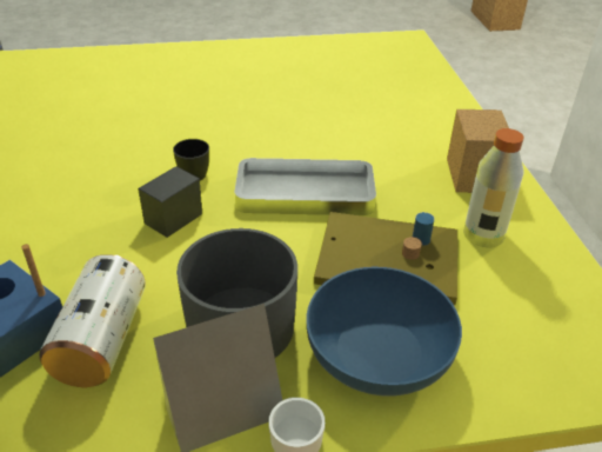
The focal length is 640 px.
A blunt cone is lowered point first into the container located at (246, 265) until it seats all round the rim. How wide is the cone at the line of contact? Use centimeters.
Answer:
11
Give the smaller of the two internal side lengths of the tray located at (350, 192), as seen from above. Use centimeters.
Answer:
8
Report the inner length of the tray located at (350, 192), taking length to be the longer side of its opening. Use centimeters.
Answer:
16
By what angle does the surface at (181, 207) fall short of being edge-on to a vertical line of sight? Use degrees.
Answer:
0
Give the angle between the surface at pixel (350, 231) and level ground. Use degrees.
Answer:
0
